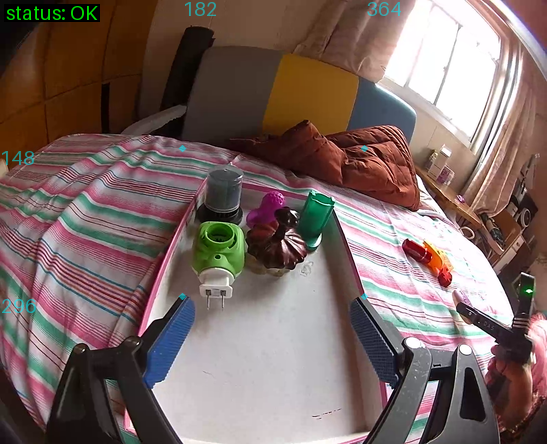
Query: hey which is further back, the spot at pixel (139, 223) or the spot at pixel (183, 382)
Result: the spot at pixel (139, 223)
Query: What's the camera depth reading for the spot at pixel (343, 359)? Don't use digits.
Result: seventeen centimetres
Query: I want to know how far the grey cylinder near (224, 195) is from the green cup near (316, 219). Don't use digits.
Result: twelve centimetres
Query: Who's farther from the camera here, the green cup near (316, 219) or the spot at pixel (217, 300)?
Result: the green cup near (316, 219)
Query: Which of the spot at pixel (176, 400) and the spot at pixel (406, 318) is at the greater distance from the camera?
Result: the spot at pixel (406, 318)
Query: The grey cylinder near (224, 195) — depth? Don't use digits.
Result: twenty-three centimetres
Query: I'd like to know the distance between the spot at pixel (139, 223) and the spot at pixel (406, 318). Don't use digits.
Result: thirty-seven centimetres
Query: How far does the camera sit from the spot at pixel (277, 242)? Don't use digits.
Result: twenty centimetres
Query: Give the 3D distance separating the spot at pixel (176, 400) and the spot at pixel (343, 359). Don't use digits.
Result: fifteen centimetres
